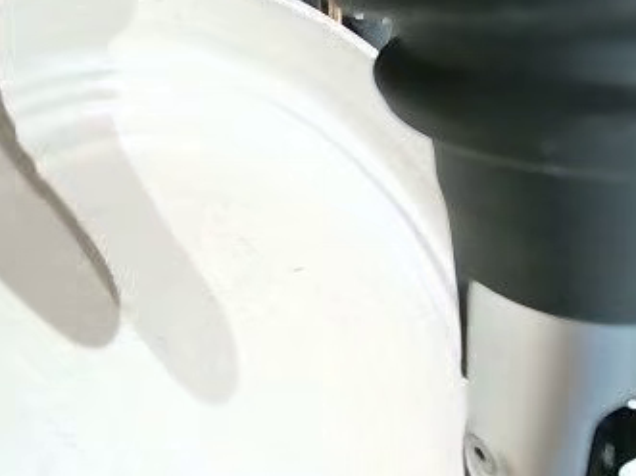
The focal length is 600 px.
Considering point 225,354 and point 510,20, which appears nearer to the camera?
point 510,20

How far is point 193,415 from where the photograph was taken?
0.509ft

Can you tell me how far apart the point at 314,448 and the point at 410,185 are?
76mm

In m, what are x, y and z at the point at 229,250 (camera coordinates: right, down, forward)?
(-0.024, 0.003, 0.161)

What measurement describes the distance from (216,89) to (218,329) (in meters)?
0.06

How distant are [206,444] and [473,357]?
0.09 metres

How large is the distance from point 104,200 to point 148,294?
0.087 feet

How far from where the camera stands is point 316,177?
0.549 feet

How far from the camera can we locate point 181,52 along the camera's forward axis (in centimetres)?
14.2

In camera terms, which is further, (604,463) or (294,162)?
(294,162)

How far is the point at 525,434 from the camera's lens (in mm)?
85

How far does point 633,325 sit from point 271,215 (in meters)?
0.11

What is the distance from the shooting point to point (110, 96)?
13.9 cm

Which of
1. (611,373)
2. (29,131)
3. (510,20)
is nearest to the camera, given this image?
(510,20)

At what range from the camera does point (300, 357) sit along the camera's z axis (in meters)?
0.17

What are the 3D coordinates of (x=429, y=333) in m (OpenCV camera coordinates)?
(0.030, 0.026, 0.177)

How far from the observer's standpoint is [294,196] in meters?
0.17

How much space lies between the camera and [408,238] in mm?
173

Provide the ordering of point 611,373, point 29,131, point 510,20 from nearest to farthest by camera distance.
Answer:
point 510,20, point 611,373, point 29,131

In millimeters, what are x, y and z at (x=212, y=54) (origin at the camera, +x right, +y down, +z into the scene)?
(-26, -46, 145)

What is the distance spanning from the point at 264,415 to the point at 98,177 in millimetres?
77

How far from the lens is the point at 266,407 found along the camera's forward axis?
0.17 metres

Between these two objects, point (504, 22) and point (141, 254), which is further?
point (141, 254)
